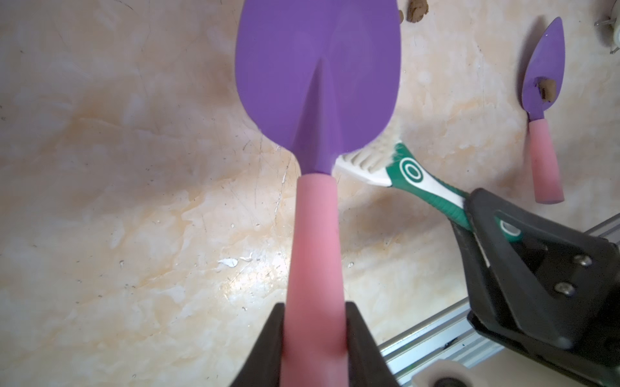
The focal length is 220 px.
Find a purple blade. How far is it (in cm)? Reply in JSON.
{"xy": [317, 57], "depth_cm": 9.1}
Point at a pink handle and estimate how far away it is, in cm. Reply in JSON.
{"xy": [545, 170], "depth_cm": 27.4}
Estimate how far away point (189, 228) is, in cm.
19.4
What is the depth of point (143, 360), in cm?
19.5
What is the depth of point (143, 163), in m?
0.18
